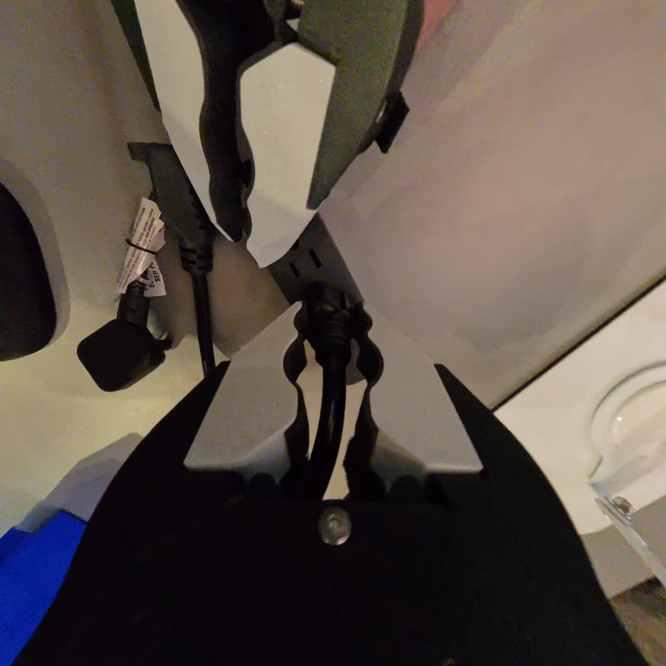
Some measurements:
The camera sees point 562,362 at a depth of 19.0 cm.
The z-distance from the camera to point 549,210 is 16.2 cm.
In camera coordinates, point 433,119 has a depth of 14.7 cm.
The distance from the camera to point 643,181 is 15.5 cm.
Comparing point 370,65 with point 259,606, the object at greater depth is point 370,65.
The z-distance from the camera to point 560,0 is 13.0 cm.
